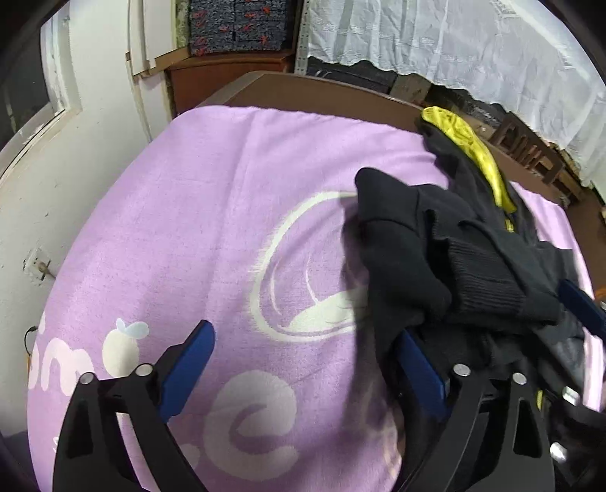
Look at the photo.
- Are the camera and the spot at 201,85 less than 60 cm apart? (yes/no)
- No.
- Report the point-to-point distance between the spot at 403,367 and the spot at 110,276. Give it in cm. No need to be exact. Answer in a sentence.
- The spot at 403,367 and the spot at 110,276 are 19 cm apart.
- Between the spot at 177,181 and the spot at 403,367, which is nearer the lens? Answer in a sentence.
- Of the spot at 177,181 and the spot at 403,367, the one nearer the lens is the spot at 403,367.
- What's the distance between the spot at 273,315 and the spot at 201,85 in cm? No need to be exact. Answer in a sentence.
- A string stretched from the spot at 273,315 to the spot at 201,85 would measure 118 cm.
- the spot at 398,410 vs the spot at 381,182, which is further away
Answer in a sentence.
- From the camera's viewpoint, the farther of the spot at 398,410 and the spot at 381,182 is the spot at 381,182.
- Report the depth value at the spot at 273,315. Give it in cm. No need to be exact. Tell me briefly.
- The depth of the spot at 273,315 is 13 cm.
